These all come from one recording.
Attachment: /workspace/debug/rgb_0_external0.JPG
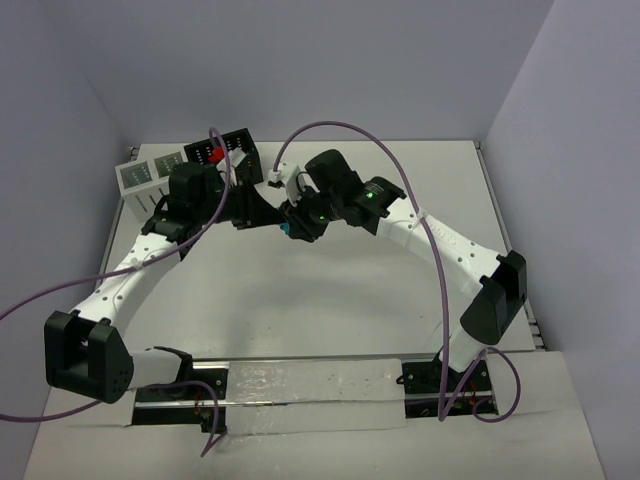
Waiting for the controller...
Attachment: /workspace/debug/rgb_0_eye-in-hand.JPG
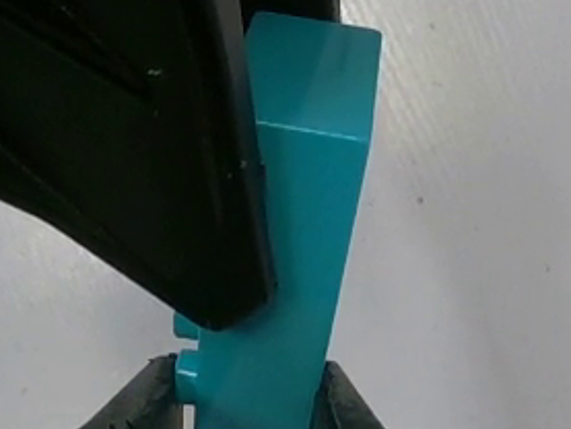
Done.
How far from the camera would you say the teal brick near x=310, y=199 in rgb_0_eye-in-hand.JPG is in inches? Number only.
4.0
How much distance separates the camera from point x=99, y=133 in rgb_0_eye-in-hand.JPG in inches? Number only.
3.7
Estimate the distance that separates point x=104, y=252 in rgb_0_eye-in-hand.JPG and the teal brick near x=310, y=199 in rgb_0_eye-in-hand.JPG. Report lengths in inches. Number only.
1.1
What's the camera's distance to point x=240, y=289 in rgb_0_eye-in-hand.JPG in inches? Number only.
4.2
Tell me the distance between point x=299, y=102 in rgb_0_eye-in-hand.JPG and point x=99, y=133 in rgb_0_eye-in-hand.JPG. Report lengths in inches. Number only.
1.0
